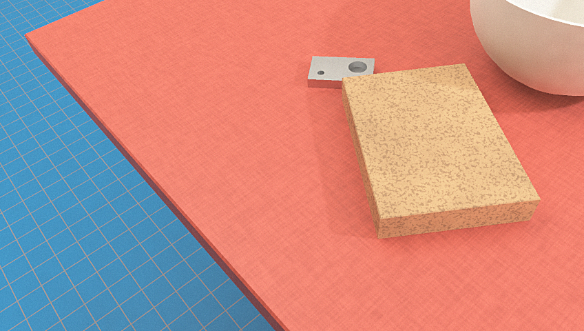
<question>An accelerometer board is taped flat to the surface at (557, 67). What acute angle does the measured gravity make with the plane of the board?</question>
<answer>Approx. 13 degrees.</answer>
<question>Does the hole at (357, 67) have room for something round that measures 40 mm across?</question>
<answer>Nope.</answer>
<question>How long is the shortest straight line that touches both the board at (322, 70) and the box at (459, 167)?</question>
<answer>Approx. 8 mm.</answer>
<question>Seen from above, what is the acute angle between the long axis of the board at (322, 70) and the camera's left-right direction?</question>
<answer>Approx. 9 degrees.</answer>
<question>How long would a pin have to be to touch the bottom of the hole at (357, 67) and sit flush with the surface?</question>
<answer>Approx. 7 mm.</answer>
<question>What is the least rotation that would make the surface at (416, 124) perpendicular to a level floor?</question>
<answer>Approx. 90 degrees.</answer>
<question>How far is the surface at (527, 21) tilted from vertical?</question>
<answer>Approx. 1 degree.</answer>
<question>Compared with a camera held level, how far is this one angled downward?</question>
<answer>Approx. 48 degrees.</answer>
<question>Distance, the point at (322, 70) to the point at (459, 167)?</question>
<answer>Approx. 180 mm.</answer>
